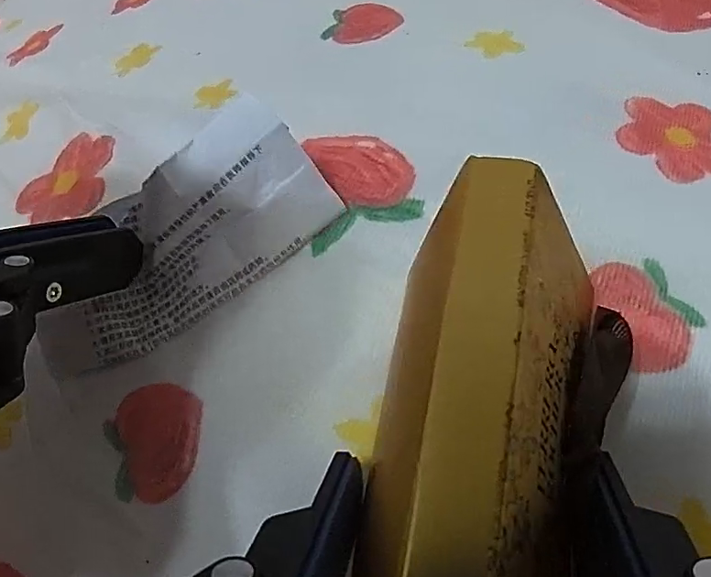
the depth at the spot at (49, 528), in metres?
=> roughly 0.136 m
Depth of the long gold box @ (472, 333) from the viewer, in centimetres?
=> roughly 9.1 cm
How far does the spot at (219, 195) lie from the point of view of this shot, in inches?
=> roughly 6.3 in
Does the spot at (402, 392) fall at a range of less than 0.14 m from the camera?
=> yep
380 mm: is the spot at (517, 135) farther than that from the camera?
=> nope
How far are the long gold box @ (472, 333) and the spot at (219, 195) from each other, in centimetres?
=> roughly 9.6 cm
